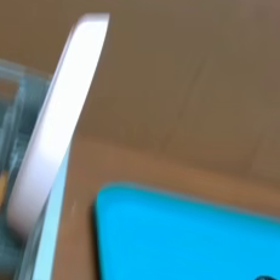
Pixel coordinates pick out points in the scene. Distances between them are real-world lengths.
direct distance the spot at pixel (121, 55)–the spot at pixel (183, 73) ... 9.6 centimeters.
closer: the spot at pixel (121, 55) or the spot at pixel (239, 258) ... The spot at pixel (239, 258).
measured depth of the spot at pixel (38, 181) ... 24.5 centimeters.
